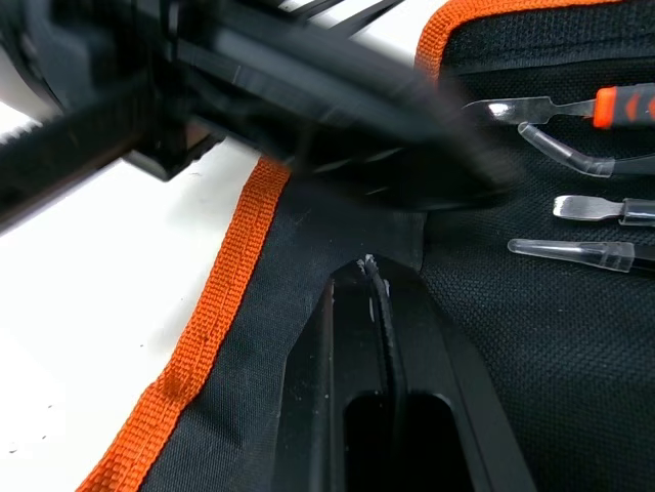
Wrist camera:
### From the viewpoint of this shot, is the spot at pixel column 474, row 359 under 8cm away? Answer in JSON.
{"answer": true}

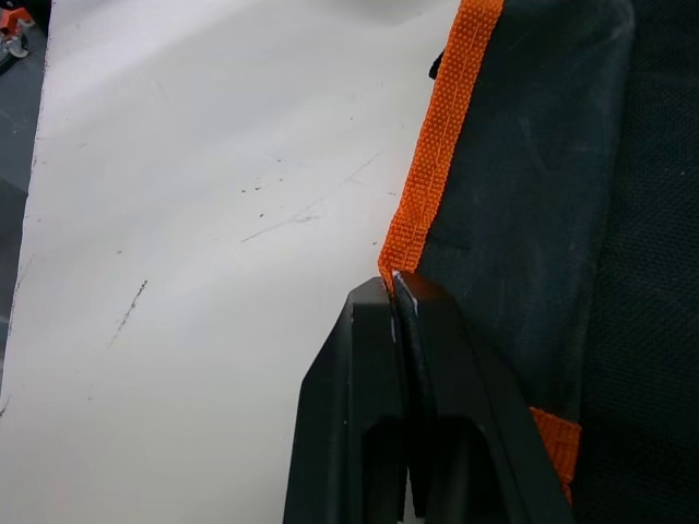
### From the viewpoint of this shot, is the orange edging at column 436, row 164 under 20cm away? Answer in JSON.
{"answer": true}

